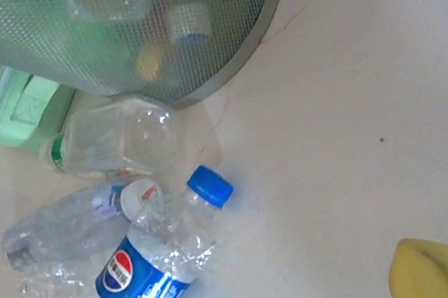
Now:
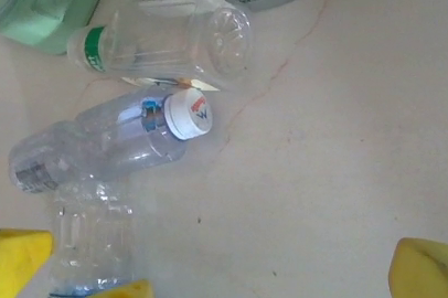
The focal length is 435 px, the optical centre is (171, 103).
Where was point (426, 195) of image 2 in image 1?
[305, 251]
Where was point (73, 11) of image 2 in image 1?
[46, 119]
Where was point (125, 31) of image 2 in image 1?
[77, 133]
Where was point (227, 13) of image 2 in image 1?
[148, 112]
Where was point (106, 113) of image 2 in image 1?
[65, 201]
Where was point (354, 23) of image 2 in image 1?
[249, 113]
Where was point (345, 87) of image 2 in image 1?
[245, 165]
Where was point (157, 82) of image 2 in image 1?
[105, 174]
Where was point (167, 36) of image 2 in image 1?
[104, 136]
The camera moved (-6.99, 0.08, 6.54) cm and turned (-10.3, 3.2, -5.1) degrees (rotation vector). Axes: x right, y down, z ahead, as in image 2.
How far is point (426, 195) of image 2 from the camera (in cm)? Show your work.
In image 1: (305, 251)
Lens distortion: small
Corrected for the turn = (305, 251) rotated by (10.3, -3.2, 5.1) degrees = (264, 176)
Shift in x = 264 - 426 = -162 px
Pixels from centre = 264 - 171 = 93 px
Depth = (focal length * move right - pixels from centre * move ahead) / shift = (435 * (-6.99) - 93 * 6.54) / (-162) = (-3040.65 - 608.22) / (-162) = -3648.87 / (-162) = 22.5 cm
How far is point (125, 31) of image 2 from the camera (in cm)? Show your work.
In image 1: (77, 133)
Lens distortion: small
Corrected for the turn = (77, 133) rotated by (10.3, -3.2, 5.1) degrees = (52, 45)
Shift in x = 52 - 125 = -73 px
Pixels from centre = 52 - 171 = -119 px
Depth = (focal length * move right - pixels from centre * move ahead) / shift = (435 * (-6.99) - (-119) * 6.54) / (-73) = (-3040.65 - (-778.26)) / (-73) = -2262.39 / (-73) = 31.0 cm
